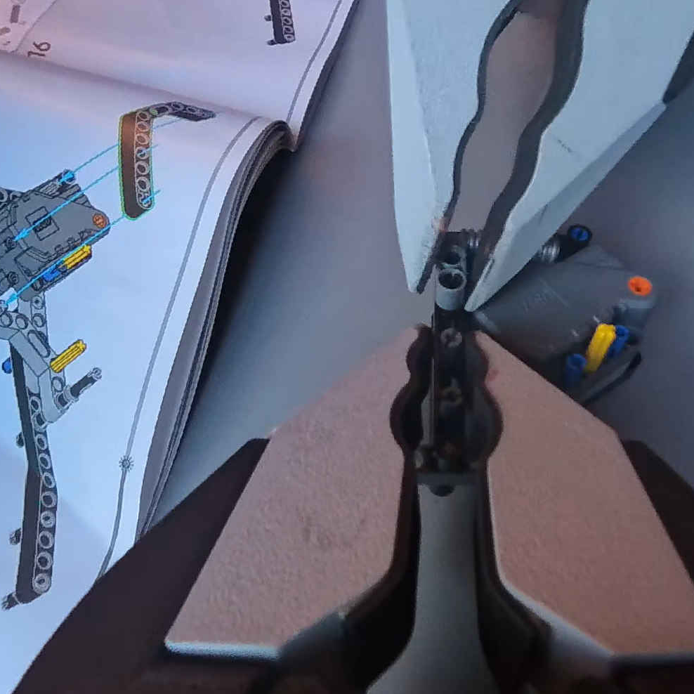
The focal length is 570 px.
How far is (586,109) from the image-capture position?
0.12m

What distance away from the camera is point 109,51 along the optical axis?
0.763 ft

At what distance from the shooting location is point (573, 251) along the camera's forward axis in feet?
0.50

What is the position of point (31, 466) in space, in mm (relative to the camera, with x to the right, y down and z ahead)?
(-80, 32, 165)

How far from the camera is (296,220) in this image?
0.20 meters

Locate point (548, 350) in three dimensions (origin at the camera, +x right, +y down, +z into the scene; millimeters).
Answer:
(53, 1, 138)

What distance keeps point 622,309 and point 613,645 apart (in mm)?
107

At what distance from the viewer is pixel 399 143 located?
133 mm

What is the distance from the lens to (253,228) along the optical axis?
7.86 inches

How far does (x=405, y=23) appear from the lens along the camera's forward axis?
4.78 inches

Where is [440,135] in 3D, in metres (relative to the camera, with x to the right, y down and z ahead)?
(0.022, -0.046, 0.126)

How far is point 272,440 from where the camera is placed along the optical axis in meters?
0.10

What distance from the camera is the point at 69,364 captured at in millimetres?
164
